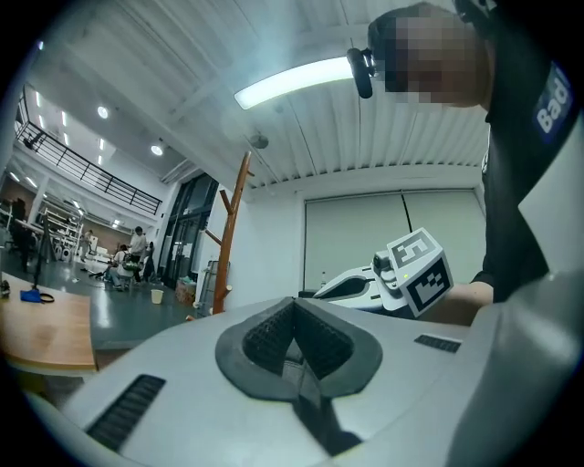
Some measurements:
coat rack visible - Yes.
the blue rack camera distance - Not in the image.
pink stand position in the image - No pink stand visible.
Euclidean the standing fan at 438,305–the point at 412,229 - Standing fan not visible.
